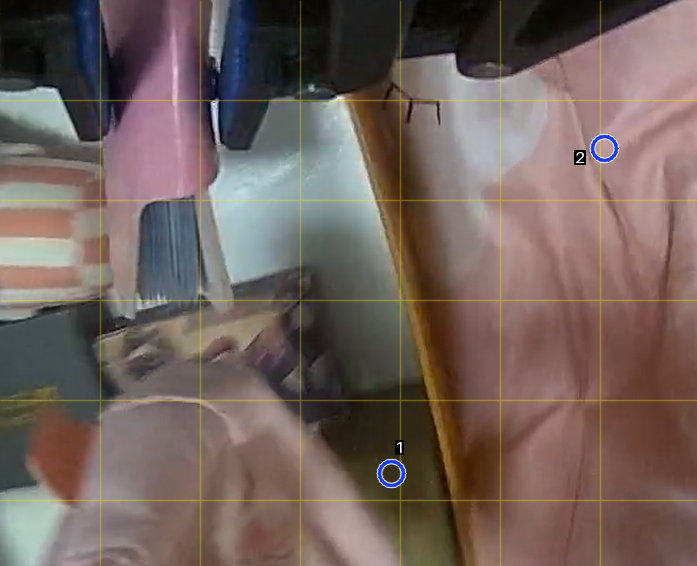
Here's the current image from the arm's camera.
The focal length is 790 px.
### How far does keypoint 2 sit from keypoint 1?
14.4 centimetres

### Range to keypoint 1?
27.6 centimetres

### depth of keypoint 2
29.7 centimetres

